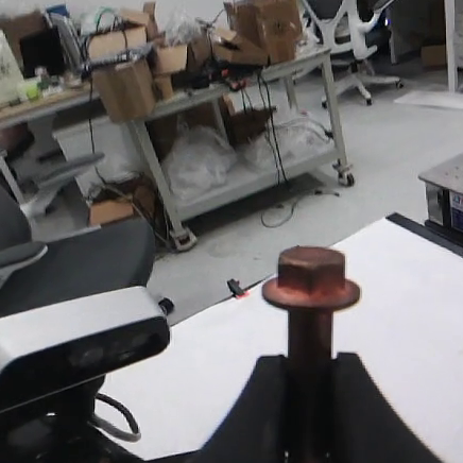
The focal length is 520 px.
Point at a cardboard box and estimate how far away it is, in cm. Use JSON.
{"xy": [123, 85], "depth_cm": 203.3}
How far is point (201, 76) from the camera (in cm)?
228.9
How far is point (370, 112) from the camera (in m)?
3.36
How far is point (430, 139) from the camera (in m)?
2.77
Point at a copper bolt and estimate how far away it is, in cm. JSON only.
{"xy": [312, 289], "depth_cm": 9.5}
